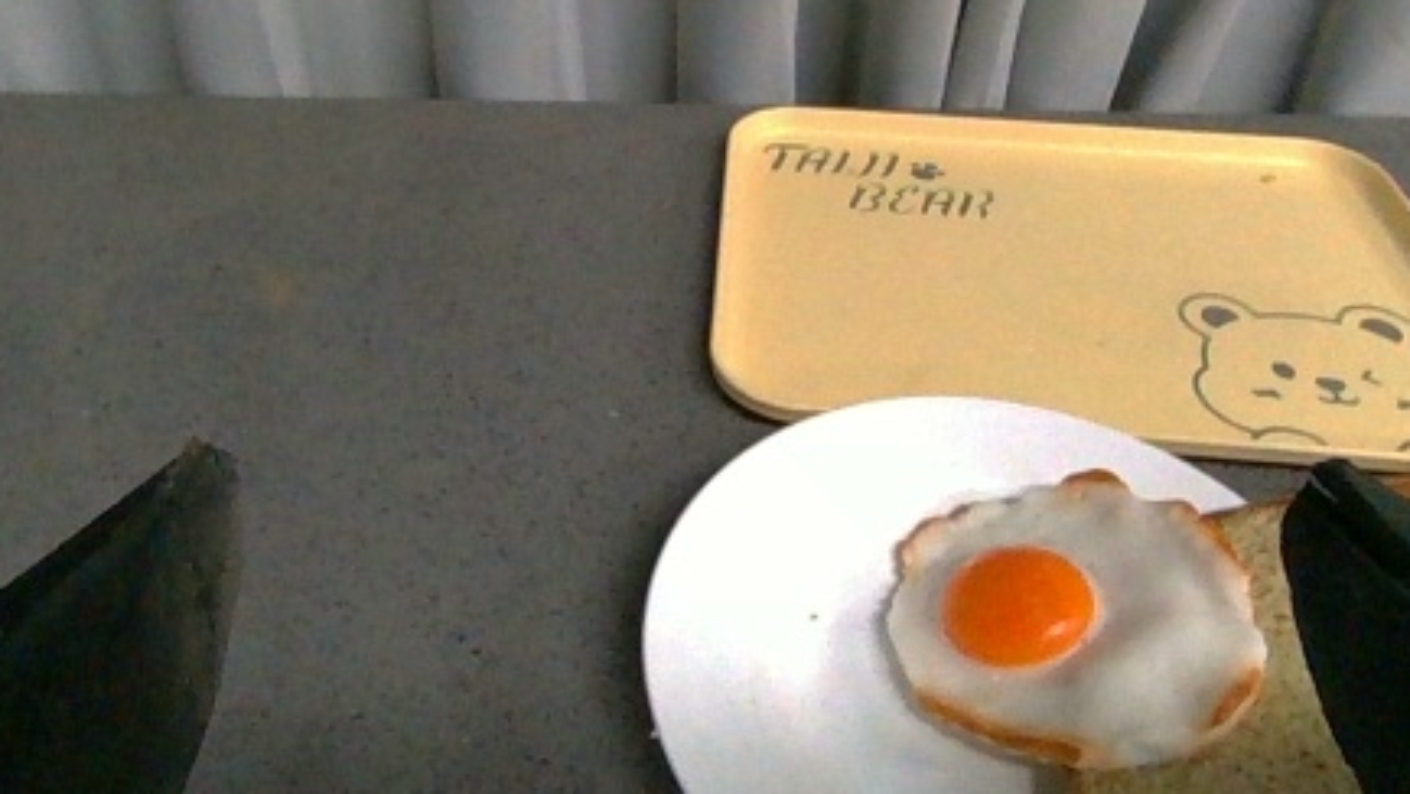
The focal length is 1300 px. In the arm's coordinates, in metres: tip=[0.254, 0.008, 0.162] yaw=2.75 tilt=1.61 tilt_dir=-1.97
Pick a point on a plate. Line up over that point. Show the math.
Plate: at (802, 694)
Going straight down, the gripper lands: below the image
Gap right in the image ≈ 0.047 m
Gap up in the image ≈ 0.186 m
Image right, in the arm's axes = (cos(yaw), sin(yaw)) = (cos(2.75), sin(2.75)) = (-0.924, 0.382)
Image up, in the arm's axes = (-sin(yaw), cos(yaw)) = (-0.382, -0.924)
Move = gap right × image right + gap up × image up = 0.047 × (-0.924, 0.382) + 0.186 × (-0.382, -0.924) = (-0.114, -0.154) m
Target = tip + move = (0.254, 0.008) + (-0.114, -0.154) = (0.140, -0.146) m
Distance to move = √((-0.114)² + (-0.154)²) = 0.192 m
Lined up to begin with (within 0.02 m)? 0.192 ≥ 0.02, so no
